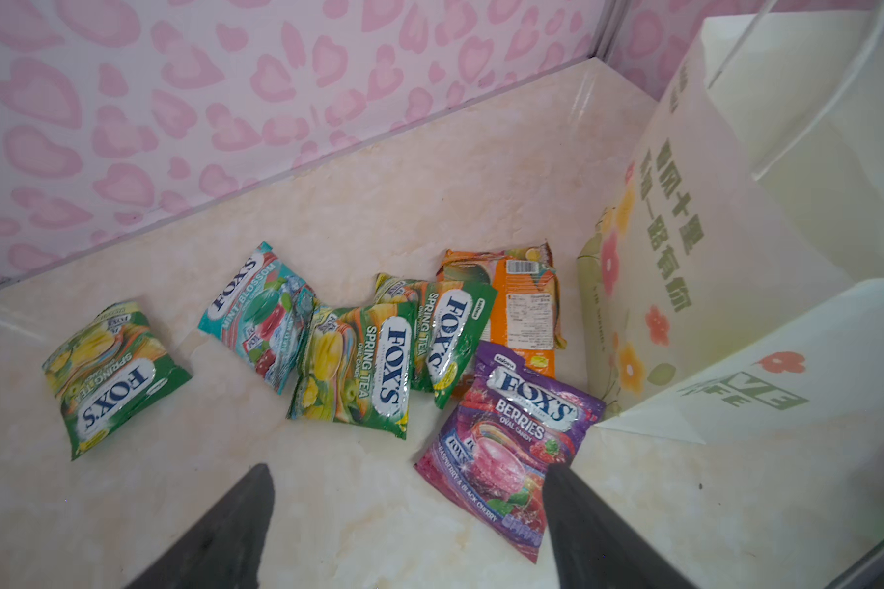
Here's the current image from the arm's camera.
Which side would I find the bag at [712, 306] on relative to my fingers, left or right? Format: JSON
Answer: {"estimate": "right"}
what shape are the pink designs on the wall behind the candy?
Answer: they're heart shaped.
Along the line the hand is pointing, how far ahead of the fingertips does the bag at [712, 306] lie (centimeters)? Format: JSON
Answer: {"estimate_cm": 10.6}
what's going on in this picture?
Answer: several colorful fox's candy packets are lying on a pale shiny surface next to a white paper bag with flowers on it, with a pink heart-patterned wall behind and dark gripper fingers at the bottom.
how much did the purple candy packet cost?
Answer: i can't tell what it cost from the photo.
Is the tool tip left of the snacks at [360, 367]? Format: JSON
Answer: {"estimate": false}
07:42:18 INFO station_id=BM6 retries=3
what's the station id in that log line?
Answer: the station id is BM6.
